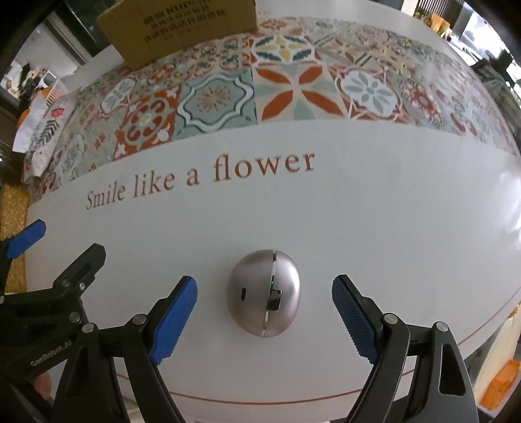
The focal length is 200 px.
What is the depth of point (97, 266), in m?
0.101
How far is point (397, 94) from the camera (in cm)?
17.0
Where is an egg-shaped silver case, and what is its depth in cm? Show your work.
Location: (264, 294)
Endpoints: (226, 293), (300, 293)
Apparent span = 300 − 226 = 74 px
Physical span ≈ 4.7 cm
Distance from the camera = focal length × physical span / apparent span = 200 × 4.7 / 74 = 12.7 cm
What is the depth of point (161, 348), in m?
0.061
